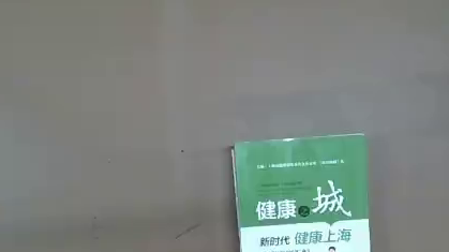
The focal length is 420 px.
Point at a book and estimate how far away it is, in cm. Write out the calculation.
Position in the image: (301, 188)
Endpoints: (239, 231), (367, 224)
Span in the image = √((367 - 239)² + (231 - 224)²) = 128 px
True span ≈ 17.2 cm
Depth = focal length × true span / span in the image = 420 × 17.2 / 128 = 56.4 cm
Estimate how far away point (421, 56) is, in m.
0.589
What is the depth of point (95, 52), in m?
0.578
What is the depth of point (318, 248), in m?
0.554
